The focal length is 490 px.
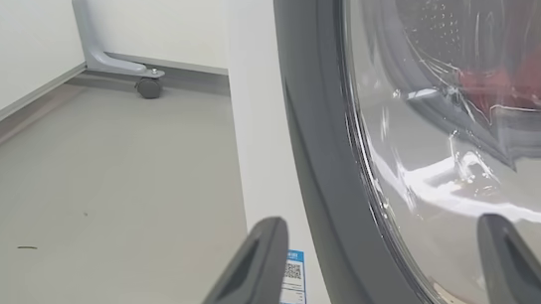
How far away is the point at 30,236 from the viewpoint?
67.8 centimetres

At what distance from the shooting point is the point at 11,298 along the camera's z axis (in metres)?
0.60

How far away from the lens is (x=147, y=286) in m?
0.63

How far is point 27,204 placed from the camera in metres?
0.72

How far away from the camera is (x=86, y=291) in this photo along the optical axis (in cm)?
61.9

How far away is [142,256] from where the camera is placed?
0.67m

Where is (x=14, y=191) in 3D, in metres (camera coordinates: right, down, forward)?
(-0.343, 0.055, 0.741)

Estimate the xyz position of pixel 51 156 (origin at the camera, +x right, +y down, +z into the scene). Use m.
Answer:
(-0.323, 0.008, 0.812)

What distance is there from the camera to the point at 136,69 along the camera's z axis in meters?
1.08

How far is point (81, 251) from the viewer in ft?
2.19

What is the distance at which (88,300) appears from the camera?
24.04 inches
